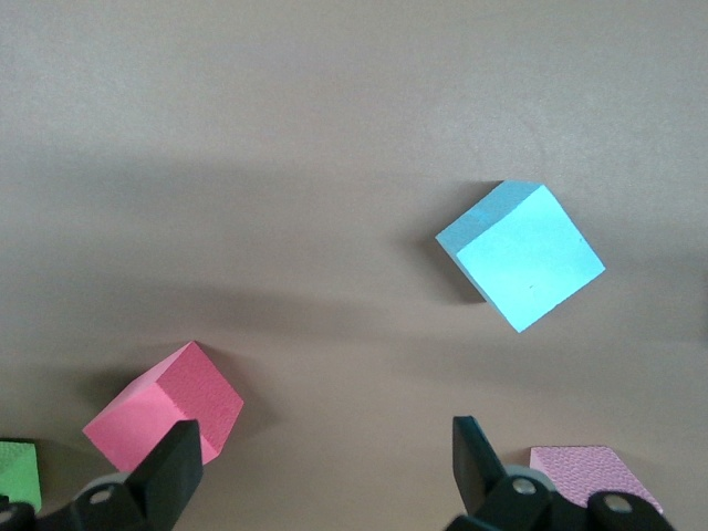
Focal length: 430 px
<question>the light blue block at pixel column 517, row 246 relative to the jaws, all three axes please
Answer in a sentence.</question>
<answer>Relative to the gripper's fingertips, the light blue block at pixel column 517, row 246 is positioned 3.9 inches to the right, 2.5 inches up and 2.9 inches forward.</answer>
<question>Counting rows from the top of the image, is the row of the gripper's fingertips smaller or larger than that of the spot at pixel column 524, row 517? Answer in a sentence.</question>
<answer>The row number is smaller for the gripper's fingertips.</answer>
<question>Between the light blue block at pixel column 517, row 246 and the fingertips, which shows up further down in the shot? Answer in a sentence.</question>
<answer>In the shot, the fingertips appear further down.</answer>
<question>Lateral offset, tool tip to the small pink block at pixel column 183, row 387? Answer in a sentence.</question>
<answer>With respect to the gripper tips, the lateral displacement of the small pink block at pixel column 183, row 387 is 3.8 inches to the left.</answer>
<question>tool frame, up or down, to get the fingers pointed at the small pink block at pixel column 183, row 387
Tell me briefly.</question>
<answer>You'd move down.</answer>
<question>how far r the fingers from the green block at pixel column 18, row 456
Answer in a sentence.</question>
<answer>The gap between the jaw tips and the green block at pixel column 18, row 456 is about 11.7 inches.</answer>
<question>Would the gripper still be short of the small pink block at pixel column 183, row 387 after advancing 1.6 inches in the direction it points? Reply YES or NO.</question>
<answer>YES.</answer>
